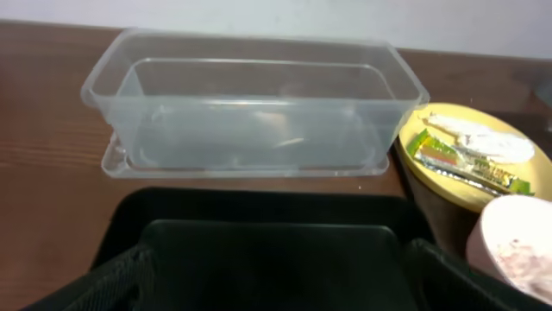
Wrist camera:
From the fingertips, the distance to the plate at pixel 533,171 comes to forty centimetres.
